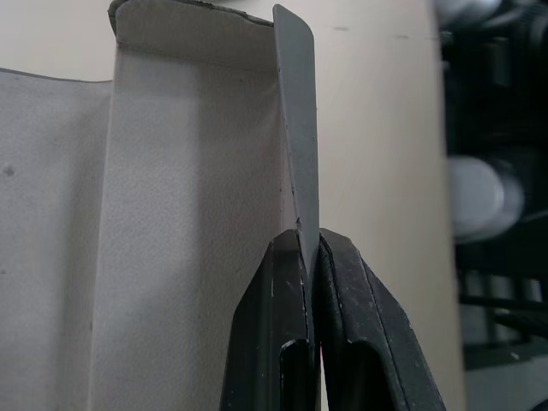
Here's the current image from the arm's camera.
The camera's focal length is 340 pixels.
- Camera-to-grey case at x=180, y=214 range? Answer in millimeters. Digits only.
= 108
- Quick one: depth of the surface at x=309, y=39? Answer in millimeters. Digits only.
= 93
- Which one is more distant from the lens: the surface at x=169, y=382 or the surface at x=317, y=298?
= surface at x=169, y=382
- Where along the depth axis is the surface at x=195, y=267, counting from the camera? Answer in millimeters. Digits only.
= 104
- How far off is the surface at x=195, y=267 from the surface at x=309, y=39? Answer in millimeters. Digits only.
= 74
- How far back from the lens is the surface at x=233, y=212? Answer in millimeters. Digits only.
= 112
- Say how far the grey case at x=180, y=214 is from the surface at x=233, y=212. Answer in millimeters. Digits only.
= 17
